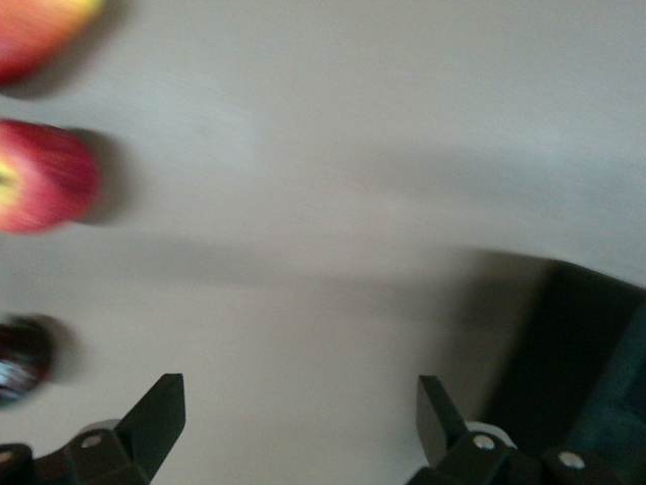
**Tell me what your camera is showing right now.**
Two red and yellow fruits that look like apples sit at the left of a pale surface, with a small dark shiny object below them, a dark angular object at the lower right, and black gripper fingers along the bottom edge.

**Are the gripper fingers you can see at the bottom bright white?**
No, they're black.

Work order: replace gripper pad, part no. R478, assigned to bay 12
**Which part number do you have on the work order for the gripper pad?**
R478

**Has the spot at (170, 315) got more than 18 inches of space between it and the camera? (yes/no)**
No

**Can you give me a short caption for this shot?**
Red fruit on a pale surface

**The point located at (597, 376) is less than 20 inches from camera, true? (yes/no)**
Yes

